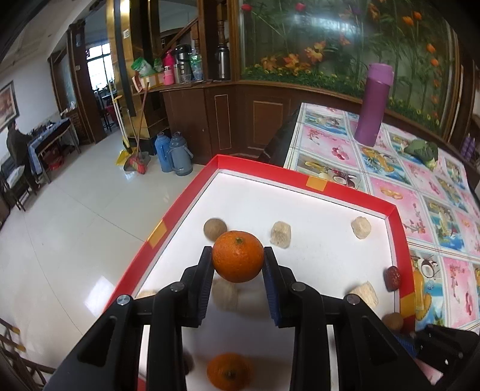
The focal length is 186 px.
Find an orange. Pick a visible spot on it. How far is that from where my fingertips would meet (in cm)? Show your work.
Where the fingertips would meet: at (237, 252), depth ~ 13.1 cm
Orange: at (237, 256), depth ~ 10.0 cm
Forward = object depth - fingertip depth = 10.0 - 13.1 = -3.1 cm
Right of the fingertips ~ 0.0 cm
Down from the fingertips ~ -0.5 cm
Straight-line distance = sqrt(forward**2 + right**2 + down**2) = sqrt((-3.1)**2 + 0.0**2 + (-0.5)**2) = 3.1 cm
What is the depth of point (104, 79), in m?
2.855
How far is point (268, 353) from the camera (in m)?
0.106
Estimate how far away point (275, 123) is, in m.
1.306
